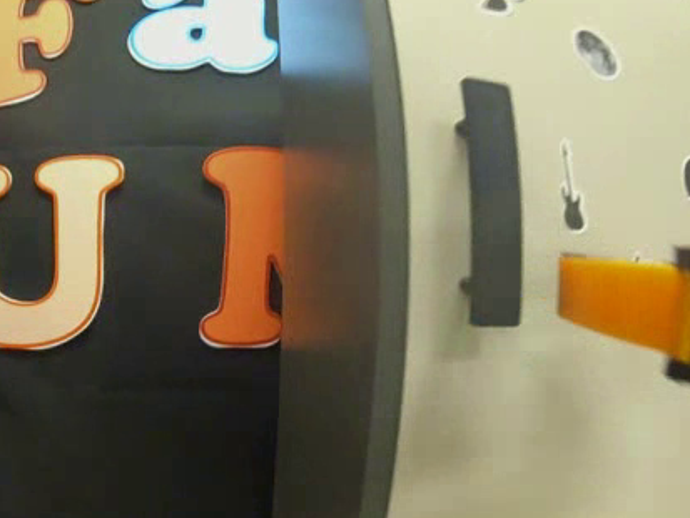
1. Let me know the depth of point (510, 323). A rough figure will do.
Maybe 0.29m.
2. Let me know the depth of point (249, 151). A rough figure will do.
Maybe 0.80m.
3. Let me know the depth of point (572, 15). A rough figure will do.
Maybe 0.37m.
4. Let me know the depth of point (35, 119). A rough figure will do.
Maybe 0.73m.
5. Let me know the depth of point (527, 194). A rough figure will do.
Maybe 0.34m.
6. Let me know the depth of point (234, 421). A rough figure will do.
Maybe 0.76m.
